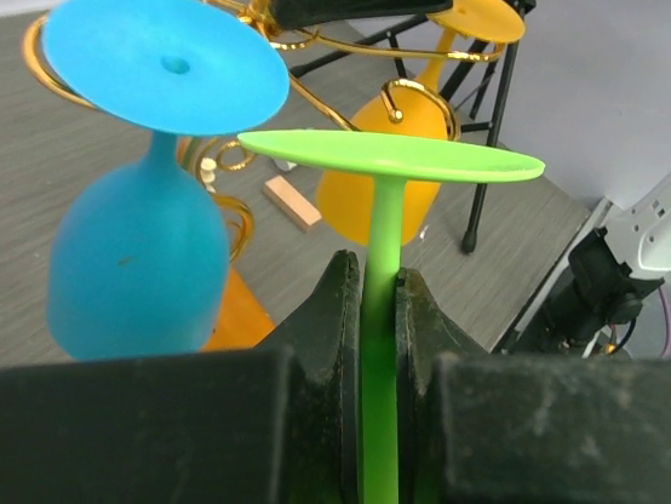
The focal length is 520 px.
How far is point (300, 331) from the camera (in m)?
0.092
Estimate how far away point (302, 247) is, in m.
0.579
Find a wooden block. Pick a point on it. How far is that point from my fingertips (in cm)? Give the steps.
Where the fingertips would meet: at (384, 279), depth ~ 14.9 cm
Wooden block: at (280, 192), depth ~ 60.2 cm
Ahead = object depth - fingertip depth = 60.2 - 14.9 = 45.3 cm
Right of the fingertips ~ -12.9 cm
Down from the fingertips ~ -4.4 cm
Total distance = sqrt(ahead**2 + right**2 + down**2) = sqrt(45.3**2 + (-12.9)**2 + (-4.4)**2) = 47.3 cm
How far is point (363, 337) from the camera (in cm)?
12.3
